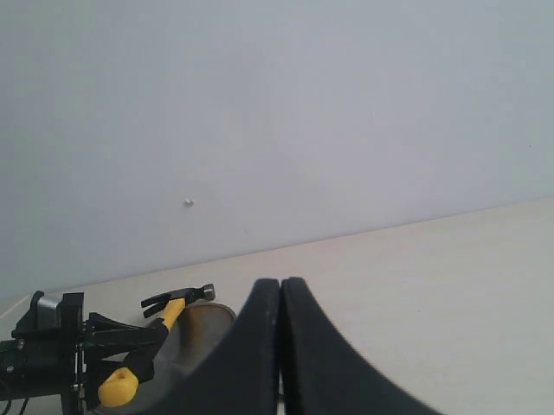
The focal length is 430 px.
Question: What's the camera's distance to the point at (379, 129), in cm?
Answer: roughly 62.5cm

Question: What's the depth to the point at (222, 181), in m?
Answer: roughly 0.731m

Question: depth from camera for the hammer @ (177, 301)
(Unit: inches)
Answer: roughly 23.5in

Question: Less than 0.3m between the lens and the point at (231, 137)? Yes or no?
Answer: no

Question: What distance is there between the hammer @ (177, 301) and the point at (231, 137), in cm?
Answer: roughly 26.7cm

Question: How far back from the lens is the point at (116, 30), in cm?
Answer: roughly 65.9cm

